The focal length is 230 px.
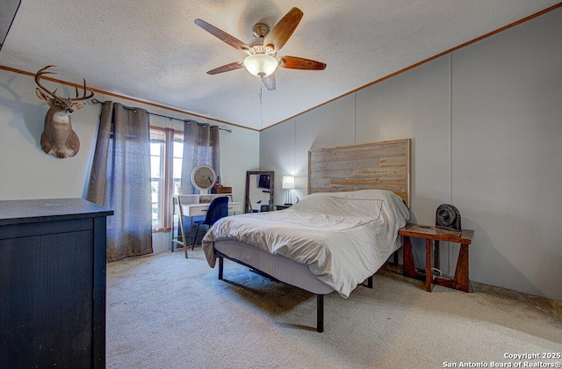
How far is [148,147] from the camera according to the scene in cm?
373

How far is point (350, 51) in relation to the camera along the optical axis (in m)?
2.73

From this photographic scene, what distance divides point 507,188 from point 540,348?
1.58m

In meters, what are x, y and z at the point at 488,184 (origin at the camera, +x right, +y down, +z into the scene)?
(2.38, 0.01, 2.66)

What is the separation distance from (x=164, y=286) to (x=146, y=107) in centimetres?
286

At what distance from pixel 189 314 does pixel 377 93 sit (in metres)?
3.74

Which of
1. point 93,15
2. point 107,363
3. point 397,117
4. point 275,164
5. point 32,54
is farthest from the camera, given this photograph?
point 275,164

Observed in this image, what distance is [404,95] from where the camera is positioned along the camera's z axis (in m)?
3.31

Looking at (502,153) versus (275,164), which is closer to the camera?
(502,153)

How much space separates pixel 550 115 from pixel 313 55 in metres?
2.51

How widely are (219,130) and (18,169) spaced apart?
9.53ft

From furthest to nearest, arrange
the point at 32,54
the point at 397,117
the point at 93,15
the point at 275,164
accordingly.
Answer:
the point at 275,164 > the point at 397,117 > the point at 32,54 > the point at 93,15

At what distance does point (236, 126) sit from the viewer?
508 centimetres

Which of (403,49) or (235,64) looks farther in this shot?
(403,49)

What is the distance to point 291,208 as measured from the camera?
3.64 metres

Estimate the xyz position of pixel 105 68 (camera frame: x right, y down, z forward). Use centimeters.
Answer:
(-210, -139, 278)

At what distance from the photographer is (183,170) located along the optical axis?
418 cm

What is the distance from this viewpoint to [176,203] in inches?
160

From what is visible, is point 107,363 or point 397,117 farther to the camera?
point 397,117

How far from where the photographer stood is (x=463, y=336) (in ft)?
5.86

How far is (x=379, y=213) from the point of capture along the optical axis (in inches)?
113

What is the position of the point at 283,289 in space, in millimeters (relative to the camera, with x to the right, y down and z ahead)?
(24, 1154, 2555)

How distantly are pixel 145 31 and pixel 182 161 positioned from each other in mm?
2267
